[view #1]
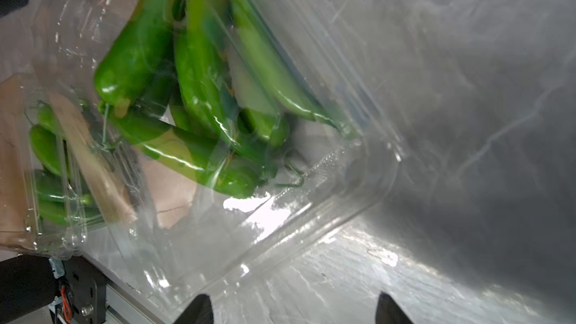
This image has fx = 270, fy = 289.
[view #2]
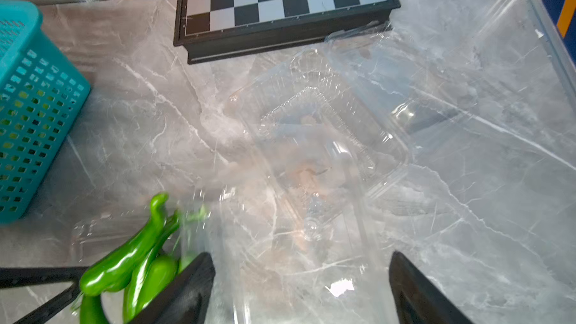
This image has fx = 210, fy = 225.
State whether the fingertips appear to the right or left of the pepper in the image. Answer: right
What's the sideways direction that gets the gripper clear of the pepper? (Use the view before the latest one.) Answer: right
